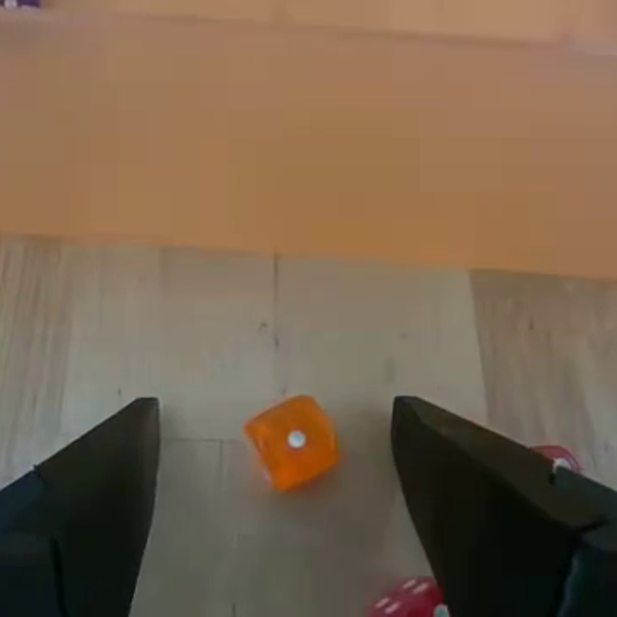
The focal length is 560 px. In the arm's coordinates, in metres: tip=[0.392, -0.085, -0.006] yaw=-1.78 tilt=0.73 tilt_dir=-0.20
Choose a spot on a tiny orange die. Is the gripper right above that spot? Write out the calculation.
Tiny orange die: pixel (292, 448)
Spot straight below the gripper: (282, 411)
Offset right in the image ≈ 0.002 m
Offset up in the image ≈ -0.008 m
Image right, in the arm's axes = (cos(yaw), sin(yaw)) = (cos(-1.78), sin(-1.78)) = (-0.208, -0.978)
Image up, in the arm's axes = (-sin(yaw), cos(yaw)) = (0.978, -0.208)
Move = offset right · image right + offset up · image up = 0.002 · (-0.208, -0.978) + (-0.008) · (0.978, -0.208) = (-0.008, 0.000) m
New position = tip + move = (0.392, -0.085) + (-0.008, 0.000) = (0.384, -0.085) m
Length of the move = √((-0.008)² + 0.000²) = 0.008 m
Lined up (within 0.02 m)? 0.008 < 0.02, so yes
